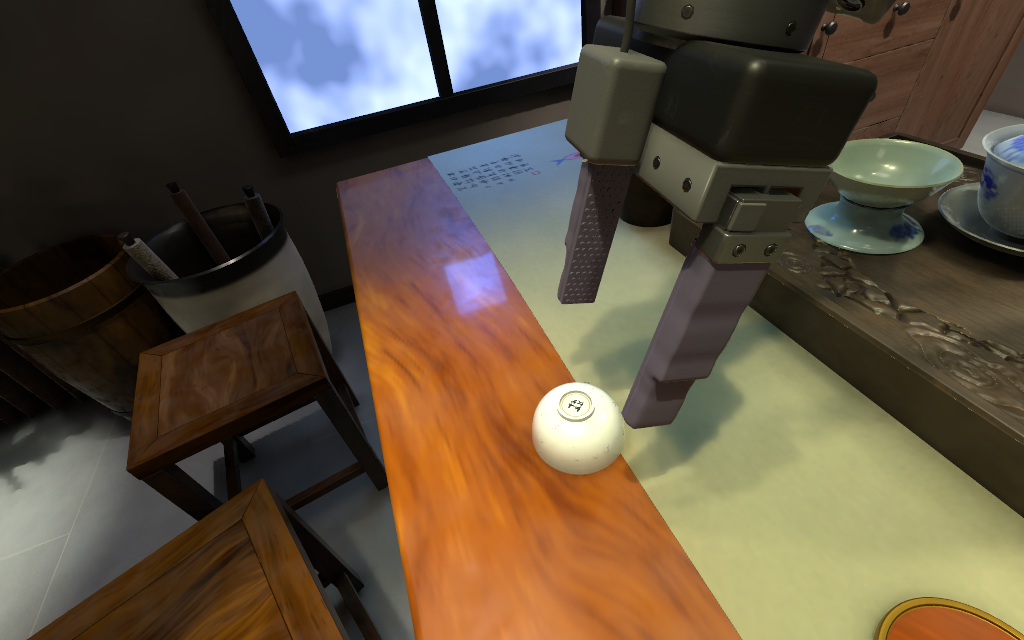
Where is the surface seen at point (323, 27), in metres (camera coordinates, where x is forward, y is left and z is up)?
(1.172, 0.496, 0.769)

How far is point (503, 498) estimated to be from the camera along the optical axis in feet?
0.946

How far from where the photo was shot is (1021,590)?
21.8cm

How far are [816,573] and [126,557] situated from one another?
1416 mm

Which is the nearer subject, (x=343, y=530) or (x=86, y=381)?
(x=343, y=530)

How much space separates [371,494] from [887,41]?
1968 millimetres

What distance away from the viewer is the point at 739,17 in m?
0.135

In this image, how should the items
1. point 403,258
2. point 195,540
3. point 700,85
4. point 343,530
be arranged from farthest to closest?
point 343,530, point 195,540, point 403,258, point 700,85

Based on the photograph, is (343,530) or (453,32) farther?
(453,32)

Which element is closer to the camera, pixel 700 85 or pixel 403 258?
pixel 700 85

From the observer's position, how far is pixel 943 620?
0.210 metres

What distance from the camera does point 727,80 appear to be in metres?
0.127

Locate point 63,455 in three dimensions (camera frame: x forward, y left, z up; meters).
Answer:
(1.314, 1.323, -0.400)

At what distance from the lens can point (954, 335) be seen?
0.291 m

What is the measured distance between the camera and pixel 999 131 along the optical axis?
34.4 centimetres

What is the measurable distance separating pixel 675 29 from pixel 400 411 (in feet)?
0.989

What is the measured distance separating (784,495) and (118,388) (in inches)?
61.13

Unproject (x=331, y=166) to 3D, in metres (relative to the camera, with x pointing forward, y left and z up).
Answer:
(1.387, 0.562, 0.478)

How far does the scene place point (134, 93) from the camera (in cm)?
112.2

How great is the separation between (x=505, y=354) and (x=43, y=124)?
144.4cm

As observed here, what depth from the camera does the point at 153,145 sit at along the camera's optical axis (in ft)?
3.931

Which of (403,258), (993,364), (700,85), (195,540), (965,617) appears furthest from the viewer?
(195,540)

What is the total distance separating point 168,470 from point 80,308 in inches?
23.36
